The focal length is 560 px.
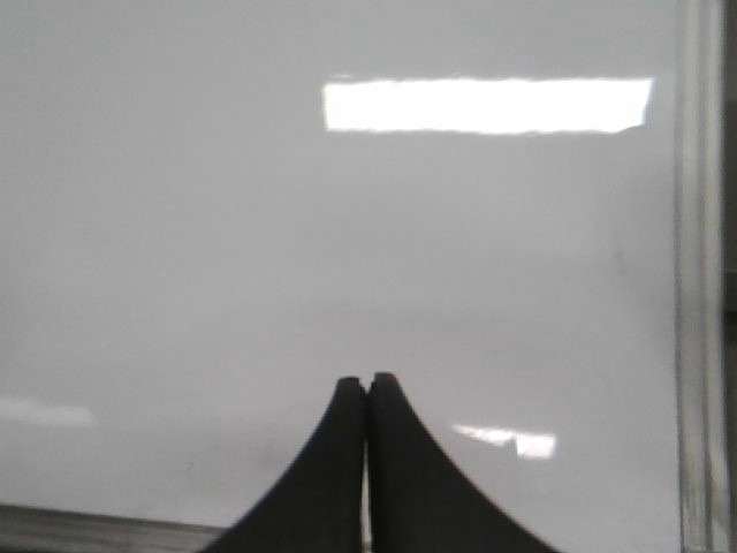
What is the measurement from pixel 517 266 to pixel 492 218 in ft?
0.089

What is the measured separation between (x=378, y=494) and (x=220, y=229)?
9.10 inches

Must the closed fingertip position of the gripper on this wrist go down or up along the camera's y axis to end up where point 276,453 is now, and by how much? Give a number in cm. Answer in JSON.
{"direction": "down", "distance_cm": 5.8}

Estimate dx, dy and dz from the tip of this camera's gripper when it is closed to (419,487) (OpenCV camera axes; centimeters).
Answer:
(0.5, -0.2, -4.3)

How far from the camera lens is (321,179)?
11.54 inches

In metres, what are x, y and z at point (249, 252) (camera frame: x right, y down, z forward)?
(-0.064, -0.006, 0.290)

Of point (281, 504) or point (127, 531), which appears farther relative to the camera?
point (127, 531)

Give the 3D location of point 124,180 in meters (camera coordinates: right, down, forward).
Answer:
(-0.133, -0.045, 0.303)

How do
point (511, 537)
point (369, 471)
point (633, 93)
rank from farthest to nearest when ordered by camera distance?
point (633, 93) > point (369, 471) > point (511, 537)

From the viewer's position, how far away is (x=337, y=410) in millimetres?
97

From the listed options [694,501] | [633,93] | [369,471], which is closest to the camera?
[369,471]

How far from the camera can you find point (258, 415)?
0.899 ft

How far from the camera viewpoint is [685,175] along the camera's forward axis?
10.84 inches

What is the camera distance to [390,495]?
0.074 m

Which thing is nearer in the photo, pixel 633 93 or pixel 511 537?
pixel 511 537

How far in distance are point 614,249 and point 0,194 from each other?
321 millimetres

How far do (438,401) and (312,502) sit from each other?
20.3 centimetres

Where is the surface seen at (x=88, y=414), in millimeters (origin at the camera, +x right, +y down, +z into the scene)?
(-141, 74, 281)

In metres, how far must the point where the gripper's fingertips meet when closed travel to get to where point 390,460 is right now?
0.035

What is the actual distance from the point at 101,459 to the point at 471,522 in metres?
0.261

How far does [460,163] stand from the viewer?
11.32 inches

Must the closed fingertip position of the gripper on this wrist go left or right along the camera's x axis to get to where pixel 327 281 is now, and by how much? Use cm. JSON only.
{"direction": "left", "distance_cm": 2.4}

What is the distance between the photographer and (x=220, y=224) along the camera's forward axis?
294 mm

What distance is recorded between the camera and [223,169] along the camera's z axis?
29.9cm

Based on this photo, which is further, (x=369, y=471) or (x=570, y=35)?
(x=570, y=35)

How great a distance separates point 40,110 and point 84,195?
5.8 centimetres

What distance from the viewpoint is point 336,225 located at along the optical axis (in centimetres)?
28.8
